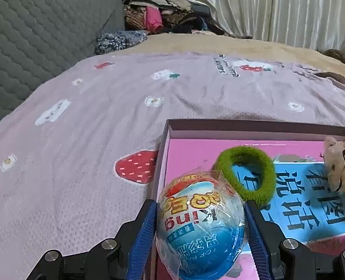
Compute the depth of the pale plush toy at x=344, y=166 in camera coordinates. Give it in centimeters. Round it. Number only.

16

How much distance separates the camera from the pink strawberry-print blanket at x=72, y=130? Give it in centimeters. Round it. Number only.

31

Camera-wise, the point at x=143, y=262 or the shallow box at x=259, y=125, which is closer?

point at x=143, y=262

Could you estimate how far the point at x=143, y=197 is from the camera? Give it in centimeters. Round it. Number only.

21

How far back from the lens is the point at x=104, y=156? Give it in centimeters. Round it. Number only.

26

